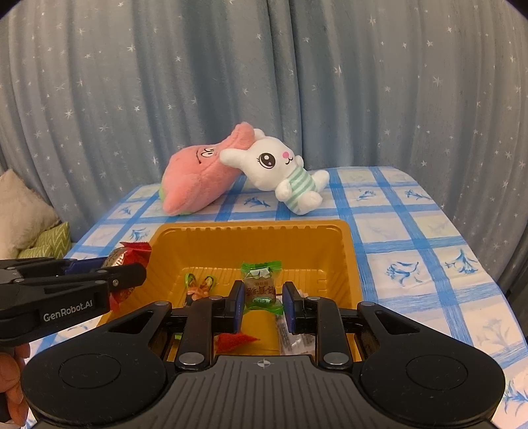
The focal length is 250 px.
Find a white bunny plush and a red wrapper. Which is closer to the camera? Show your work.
White bunny plush: pixel (276, 172), depth ≈ 40.3 cm
Red wrapper: pixel (235, 340), depth ≈ 23.6 cm
Depths: 23.6 < 40.3
Answer: red wrapper
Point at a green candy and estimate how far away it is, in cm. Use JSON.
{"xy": [261, 283], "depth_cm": 14.7}
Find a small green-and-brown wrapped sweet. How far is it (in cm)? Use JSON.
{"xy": [196, 289], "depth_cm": 29.5}
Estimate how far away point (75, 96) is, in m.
0.571
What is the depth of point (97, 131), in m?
0.653
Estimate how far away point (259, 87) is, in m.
0.520
